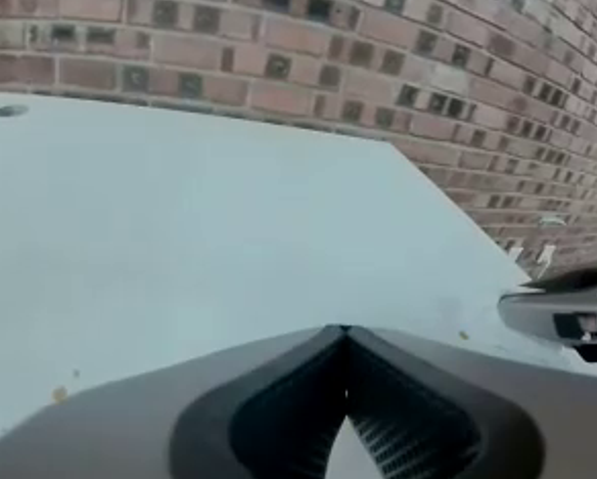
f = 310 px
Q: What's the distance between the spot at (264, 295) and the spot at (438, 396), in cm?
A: 17.8 cm
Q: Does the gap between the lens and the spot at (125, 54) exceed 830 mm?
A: no
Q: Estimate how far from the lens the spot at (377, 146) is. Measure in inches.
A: 23.0 in
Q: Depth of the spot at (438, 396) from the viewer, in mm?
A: 68 mm
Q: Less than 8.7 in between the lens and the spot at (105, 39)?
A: no
